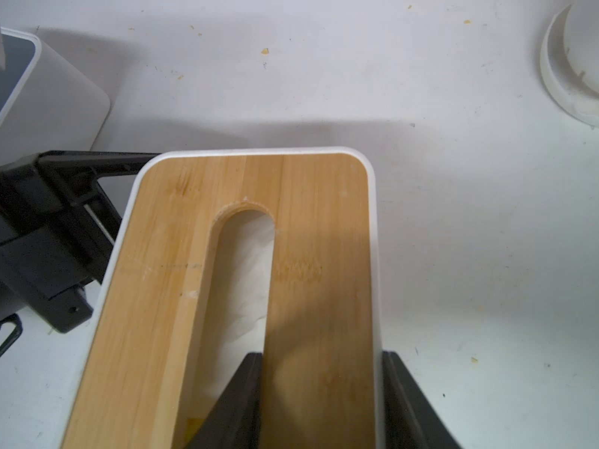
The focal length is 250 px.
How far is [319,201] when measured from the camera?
0.104 meters

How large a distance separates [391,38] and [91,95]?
0.274 meters

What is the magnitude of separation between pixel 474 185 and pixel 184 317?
0.697 ft

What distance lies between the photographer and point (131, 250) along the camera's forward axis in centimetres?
11.0

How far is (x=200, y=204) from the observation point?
11.3 cm

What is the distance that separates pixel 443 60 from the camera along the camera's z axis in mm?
216

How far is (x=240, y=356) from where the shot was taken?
4.09 inches

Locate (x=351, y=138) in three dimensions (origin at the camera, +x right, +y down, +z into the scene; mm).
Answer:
(45, -69, 212)

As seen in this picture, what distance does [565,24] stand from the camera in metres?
0.196

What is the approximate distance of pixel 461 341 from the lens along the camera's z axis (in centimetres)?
16.8

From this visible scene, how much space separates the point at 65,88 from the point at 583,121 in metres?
0.418

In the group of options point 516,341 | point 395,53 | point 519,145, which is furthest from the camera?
point 395,53

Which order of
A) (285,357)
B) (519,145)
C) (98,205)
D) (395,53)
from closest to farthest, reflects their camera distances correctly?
(285,357) → (98,205) → (519,145) → (395,53)

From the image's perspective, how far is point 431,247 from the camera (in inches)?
7.26

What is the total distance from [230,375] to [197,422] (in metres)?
0.016

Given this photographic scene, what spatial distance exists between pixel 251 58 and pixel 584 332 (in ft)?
1.108

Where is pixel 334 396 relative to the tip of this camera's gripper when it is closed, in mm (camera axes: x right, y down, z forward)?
(3, 1, -16)

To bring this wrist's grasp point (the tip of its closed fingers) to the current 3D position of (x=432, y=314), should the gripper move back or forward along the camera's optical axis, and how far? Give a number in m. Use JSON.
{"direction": "forward", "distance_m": 0.079}

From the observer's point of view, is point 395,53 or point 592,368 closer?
point 592,368

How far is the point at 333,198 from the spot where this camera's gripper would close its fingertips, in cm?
6.1

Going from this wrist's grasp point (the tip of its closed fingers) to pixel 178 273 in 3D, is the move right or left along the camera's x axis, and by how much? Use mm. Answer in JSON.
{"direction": "left", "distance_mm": 55}

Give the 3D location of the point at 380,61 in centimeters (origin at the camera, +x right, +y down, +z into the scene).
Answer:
(7.5, -14.0, 22.5)

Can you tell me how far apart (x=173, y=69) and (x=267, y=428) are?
29.0cm

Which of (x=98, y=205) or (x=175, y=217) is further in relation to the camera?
(x=98, y=205)

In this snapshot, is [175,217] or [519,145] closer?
[175,217]

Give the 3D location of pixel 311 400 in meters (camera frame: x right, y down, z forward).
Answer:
(0.004, 0.052, 0.080)

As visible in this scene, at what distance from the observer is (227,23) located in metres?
0.260
